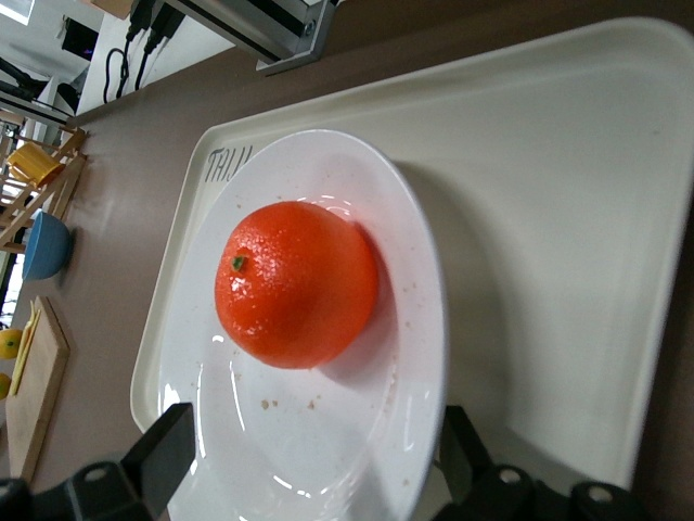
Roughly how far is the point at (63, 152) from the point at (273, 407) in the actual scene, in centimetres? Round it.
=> ~97 centimetres
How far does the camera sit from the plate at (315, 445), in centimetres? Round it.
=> ~20 centimetres
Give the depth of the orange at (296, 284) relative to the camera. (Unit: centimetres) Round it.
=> ~16 centimetres
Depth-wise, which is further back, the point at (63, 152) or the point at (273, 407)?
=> the point at (63, 152)
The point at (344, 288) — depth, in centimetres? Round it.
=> ~17 centimetres
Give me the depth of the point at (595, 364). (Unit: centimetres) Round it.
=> ~13 centimetres
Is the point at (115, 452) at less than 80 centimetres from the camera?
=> yes
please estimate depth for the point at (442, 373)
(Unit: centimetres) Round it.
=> ~13 centimetres
